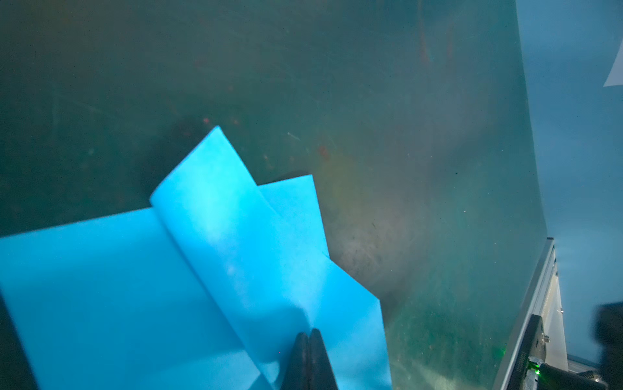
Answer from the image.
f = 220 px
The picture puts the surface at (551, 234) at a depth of 15.7 in.
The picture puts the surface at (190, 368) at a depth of 2.9 in.
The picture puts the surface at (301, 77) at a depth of 4.0 in.
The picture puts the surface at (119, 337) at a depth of 2.5 in.
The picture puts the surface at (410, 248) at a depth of 5.7 in.
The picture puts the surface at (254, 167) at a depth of 3.4 in.
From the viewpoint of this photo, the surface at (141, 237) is 2.6 in away.
